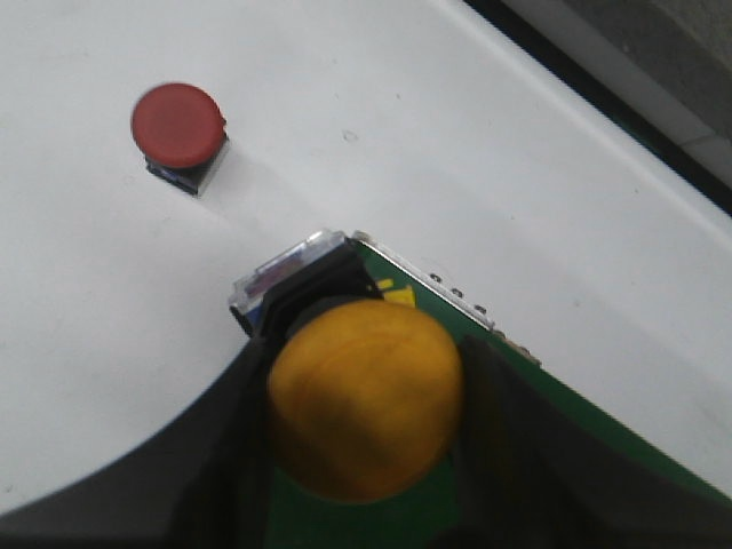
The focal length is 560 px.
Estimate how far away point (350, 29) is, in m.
0.344
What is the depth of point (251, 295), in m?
0.154
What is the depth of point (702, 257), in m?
0.383
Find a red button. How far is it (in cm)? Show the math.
Pixel: (178, 122)
Opposite edges: (147, 156), (207, 96)
Size in the image = √((207 − 147)² + (156 − 96)²) = 85 px
Physical size ≈ 3.7 cm
Distance = focal length × physical size ÷ size in the image = 560 × 3.7 ÷ 85 = 24.4 cm
